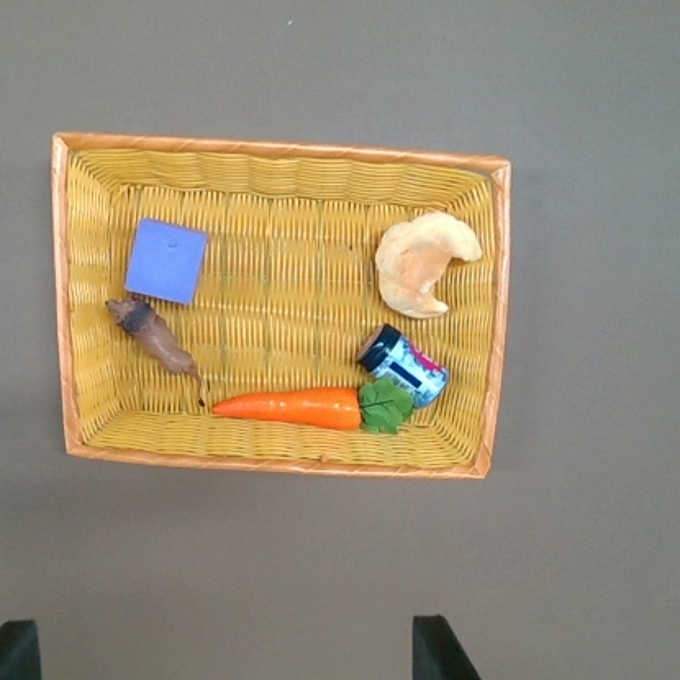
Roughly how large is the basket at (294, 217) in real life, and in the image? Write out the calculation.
True size ~ 39.5 cm
Edges: (57, 296), (505, 318)
Size in the image = sqrt((505 - 57)**2 + (318 - 296)**2) = 449 px
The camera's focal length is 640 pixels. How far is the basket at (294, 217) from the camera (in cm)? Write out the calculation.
Depth = focal length * true size / size in the image = 640 * 39.5 / 449 = 56.3 cm
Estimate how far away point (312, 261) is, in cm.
61.1
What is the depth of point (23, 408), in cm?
63.8
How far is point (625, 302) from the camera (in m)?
0.619
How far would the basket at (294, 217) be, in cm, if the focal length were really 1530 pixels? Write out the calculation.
Depth = focal length * true size / size in the image = 1530 * 39.5 / 449 = 134.6 cm
